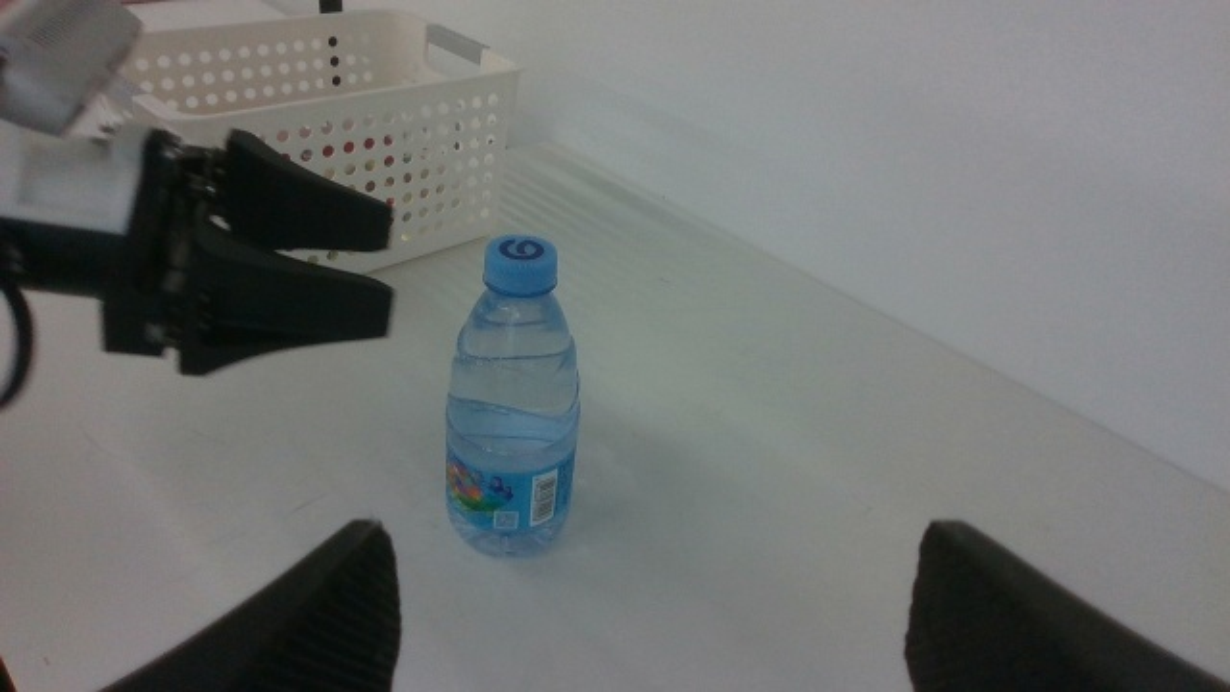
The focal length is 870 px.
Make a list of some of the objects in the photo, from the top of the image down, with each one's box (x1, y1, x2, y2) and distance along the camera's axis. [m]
1. white plastic basket: [123, 10, 519, 271]; 0.602 m
2. clear plastic water bottle: [446, 236, 578, 556]; 0.384 m

